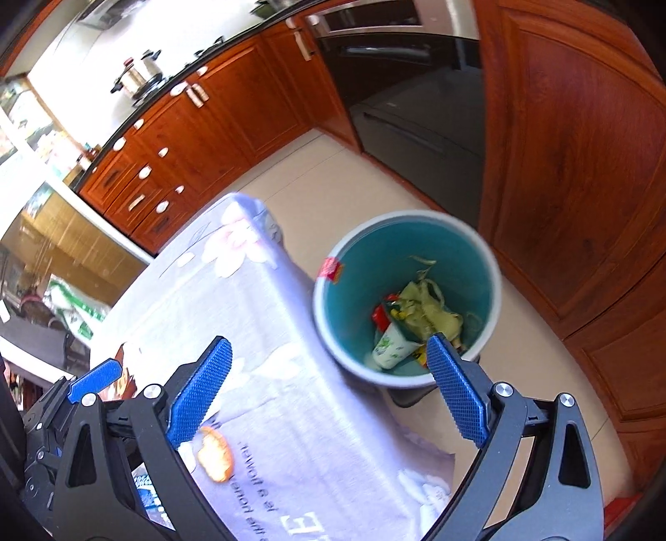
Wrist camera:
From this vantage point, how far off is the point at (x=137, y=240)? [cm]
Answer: 120.9 cm
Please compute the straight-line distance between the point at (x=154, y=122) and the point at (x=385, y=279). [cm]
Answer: 125.5 cm
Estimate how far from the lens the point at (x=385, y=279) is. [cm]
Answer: 45.8 cm
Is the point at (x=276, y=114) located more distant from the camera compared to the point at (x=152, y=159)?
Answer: yes
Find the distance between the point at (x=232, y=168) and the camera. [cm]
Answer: 126.6 cm
